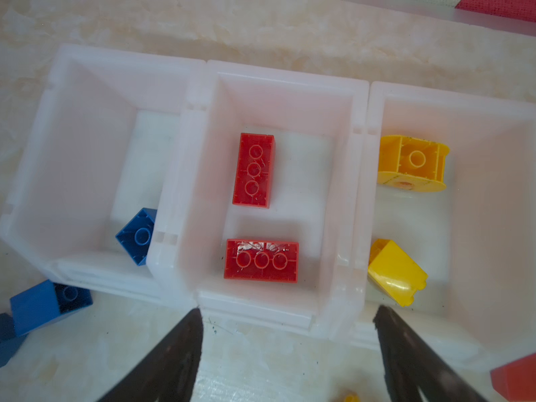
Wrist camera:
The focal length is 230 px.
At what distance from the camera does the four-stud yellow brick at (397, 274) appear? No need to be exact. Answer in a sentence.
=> From the lens, the four-stud yellow brick at (397, 274) is about 18 centimeters away.
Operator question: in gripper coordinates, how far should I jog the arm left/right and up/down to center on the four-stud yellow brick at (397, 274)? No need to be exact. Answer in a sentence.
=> Aligning the claw with the four-stud yellow brick at (397, 274) in the tool frame takes 9 centimeters to the right and 5 centimeters down.
